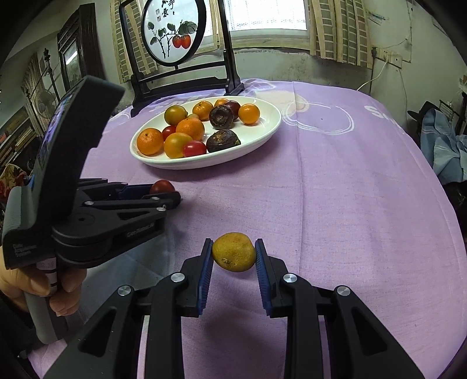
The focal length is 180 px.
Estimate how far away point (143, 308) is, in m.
0.06
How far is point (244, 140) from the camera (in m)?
0.26
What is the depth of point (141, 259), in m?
0.15
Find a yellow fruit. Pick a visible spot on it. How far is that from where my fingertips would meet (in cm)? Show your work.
Where the fingertips would meet: pixel (236, 248), depth ~ 12.9 cm
Yellow fruit: pixel (234, 252), depth ~ 10.4 cm
Forward = object depth - fingertip depth = 10.4 - 12.9 = -2.5 cm
Right of the fingertips ~ -0.1 cm
Down from the fingertips ~ -0.5 cm
Straight-line distance = sqrt(forward**2 + right**2 + down**2) = sqrt((-2.5)**2 + (-0.1)**2 + (-0.5)**2) = 2.6 cm
